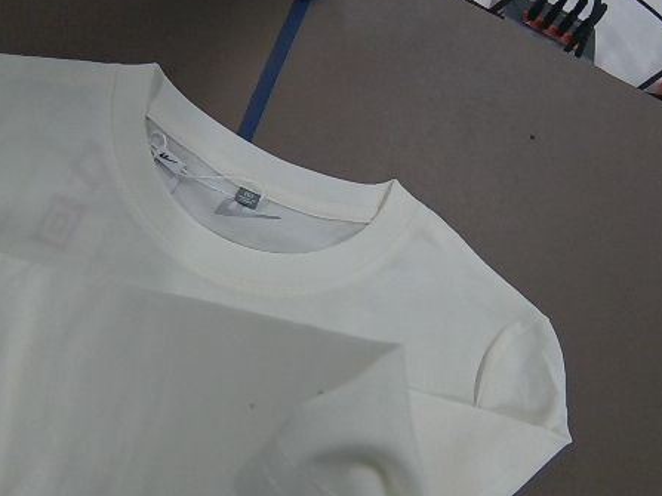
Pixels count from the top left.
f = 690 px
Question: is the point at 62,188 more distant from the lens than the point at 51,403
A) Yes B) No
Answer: A

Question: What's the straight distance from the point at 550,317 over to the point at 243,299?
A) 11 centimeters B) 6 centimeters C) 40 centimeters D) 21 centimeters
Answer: D

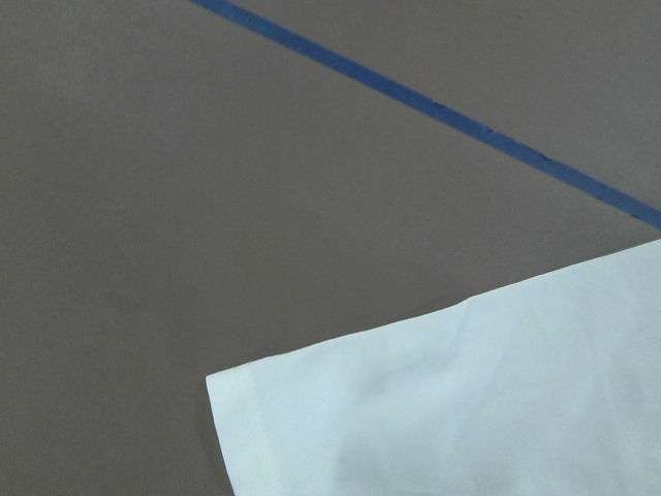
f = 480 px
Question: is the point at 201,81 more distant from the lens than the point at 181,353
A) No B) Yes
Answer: B

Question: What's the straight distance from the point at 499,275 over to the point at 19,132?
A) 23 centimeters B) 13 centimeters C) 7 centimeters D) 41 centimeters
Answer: A

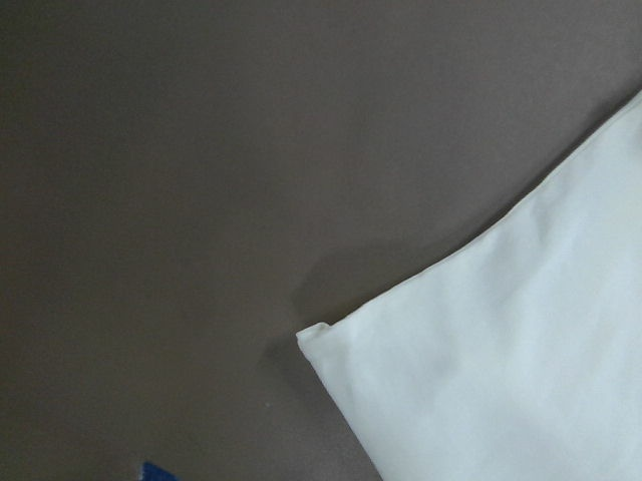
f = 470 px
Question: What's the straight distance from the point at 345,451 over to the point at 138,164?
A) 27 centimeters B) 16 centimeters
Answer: B

